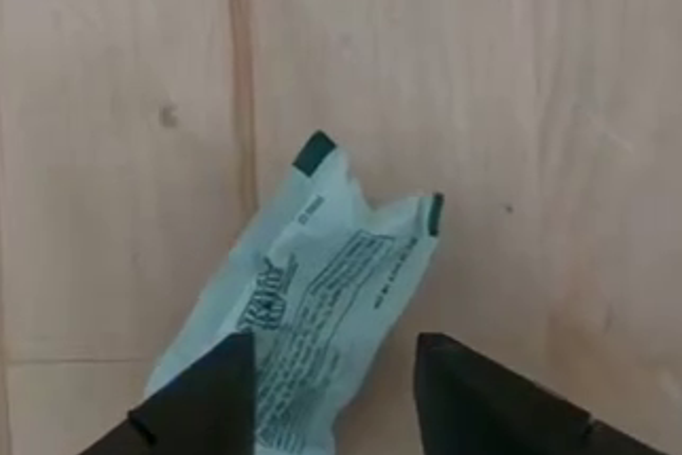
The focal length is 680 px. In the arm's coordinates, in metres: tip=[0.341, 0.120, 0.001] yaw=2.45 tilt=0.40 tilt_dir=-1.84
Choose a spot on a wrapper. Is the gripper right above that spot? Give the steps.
Wrapper: pixel (295, 420)
Where the gripper would land: (336, 360)
Gap right in the picture ≈ -0.006 m
Gap up in the picture ≈ -0.007 m
Picture right, in the arm's axes = (cos(yaw), sin(yaw)) = (cos(2.45), sin(2.45)) = (-0.770, 0.638)
Picture up, in the arm's axes = (-sin(yaw), cos(yaw)) = (-0.638, -0.770)
Move = gap right · picture right + gap up · picture up = -0.006 · (-0.770, 0.638) + (-0.007) · (-0.638, -0.770) = (0.009, 0.002) m
New position = tip + move = (0.341, 0.120) + (0.009, 0.002) = (0.350, 0.122) m
Length of the move = √(0.009² + 0.002²) = 0.009 m
Lined up (within 0.02 m)? 0.009 < 0.02, so yes
